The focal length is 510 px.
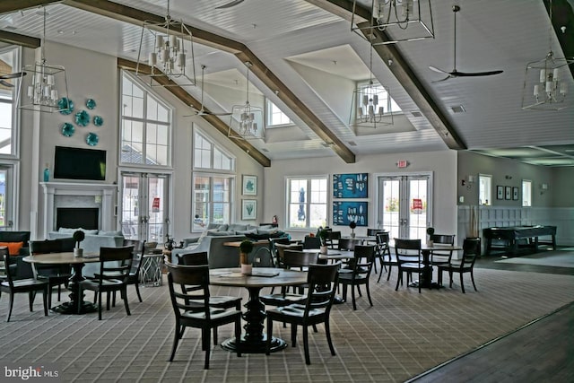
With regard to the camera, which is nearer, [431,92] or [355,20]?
[355,20]

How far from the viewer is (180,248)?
10.4 m

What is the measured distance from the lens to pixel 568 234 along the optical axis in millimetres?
17266

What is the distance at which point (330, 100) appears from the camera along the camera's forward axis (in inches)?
469

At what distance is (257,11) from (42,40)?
432 centimetres

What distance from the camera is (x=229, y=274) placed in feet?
15.8

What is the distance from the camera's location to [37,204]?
33.8ft

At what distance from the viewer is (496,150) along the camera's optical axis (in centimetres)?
1273

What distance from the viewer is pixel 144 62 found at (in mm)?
12180

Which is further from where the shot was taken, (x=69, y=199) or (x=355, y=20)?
(x=69, y=199)

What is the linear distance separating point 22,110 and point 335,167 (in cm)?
785

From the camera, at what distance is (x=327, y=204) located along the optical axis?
14484 mm

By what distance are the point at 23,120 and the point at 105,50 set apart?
7.35ft

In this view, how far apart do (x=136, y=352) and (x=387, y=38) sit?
668 cm

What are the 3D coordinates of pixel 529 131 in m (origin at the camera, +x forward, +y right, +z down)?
(10.71, 5.05, -1.25)

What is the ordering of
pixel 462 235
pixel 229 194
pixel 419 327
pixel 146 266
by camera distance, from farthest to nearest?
pixel 229 194, pixel 462 235, pixel 146 266, pixel 419 327

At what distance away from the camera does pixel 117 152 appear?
1220cm

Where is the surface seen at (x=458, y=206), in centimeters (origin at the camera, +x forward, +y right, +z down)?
(1221, 408, 36)

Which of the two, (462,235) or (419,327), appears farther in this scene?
(462,235)

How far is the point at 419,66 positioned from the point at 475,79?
1.03 meters

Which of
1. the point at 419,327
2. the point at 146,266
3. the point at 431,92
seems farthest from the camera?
the point at 431,92

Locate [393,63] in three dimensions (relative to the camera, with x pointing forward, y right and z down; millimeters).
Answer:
(9328, 1928, -2327)

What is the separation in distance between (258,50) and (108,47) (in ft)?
10.5
